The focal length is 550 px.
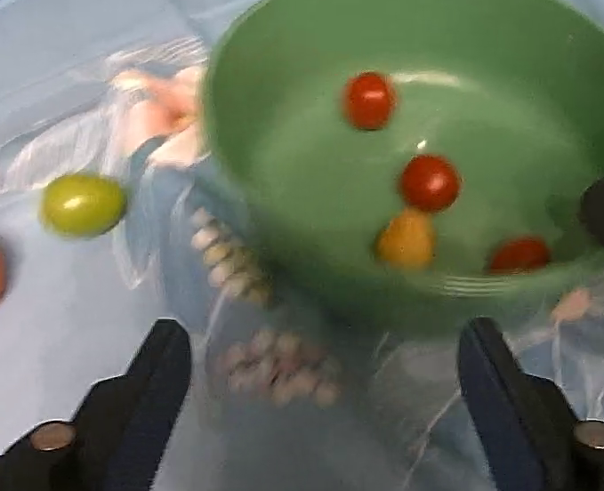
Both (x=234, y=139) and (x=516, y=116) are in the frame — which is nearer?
(x=234, y=139)

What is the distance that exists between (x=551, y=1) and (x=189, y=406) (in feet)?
0.88

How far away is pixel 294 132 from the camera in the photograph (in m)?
0.29

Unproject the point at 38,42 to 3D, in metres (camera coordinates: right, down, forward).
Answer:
(-0.212, -0.155, 0.378)

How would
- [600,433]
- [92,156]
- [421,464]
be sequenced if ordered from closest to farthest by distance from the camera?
[600,433] → [421,464] → [92,156]

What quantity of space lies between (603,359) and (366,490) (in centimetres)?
12.3

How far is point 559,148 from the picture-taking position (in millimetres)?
280

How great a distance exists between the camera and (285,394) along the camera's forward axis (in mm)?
193

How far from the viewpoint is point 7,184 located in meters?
0.27

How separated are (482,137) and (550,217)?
0.06 m

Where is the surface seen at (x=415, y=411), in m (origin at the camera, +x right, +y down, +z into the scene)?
(0.045, 0.068, 0.212)

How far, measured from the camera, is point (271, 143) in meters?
0.28

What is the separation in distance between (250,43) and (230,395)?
161mm

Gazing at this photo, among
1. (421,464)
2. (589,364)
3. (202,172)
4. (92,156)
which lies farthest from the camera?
(92,156)

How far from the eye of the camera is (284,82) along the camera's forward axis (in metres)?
0.28

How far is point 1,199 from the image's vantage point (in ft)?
0.88

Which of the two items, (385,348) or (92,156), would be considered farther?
(92,156)

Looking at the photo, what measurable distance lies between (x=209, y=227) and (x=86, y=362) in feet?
0.28

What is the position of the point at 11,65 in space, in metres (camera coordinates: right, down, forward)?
(-0.225, -0.131, 0.362)

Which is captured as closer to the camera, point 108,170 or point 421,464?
point 421,464

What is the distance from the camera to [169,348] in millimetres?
106

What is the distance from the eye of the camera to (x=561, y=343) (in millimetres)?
223

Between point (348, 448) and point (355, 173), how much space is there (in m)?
0.15
